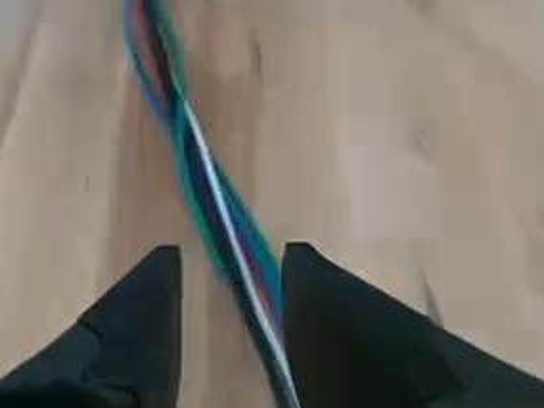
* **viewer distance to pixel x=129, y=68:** 25.9 centimetres.
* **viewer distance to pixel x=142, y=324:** 7.3 centimetres.
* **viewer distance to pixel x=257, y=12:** 27.1 centimetres.
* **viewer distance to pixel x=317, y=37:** 25.9 centimetres.
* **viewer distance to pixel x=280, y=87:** 24.4 centimetres.
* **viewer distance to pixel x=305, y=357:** 9.4 centimetres.
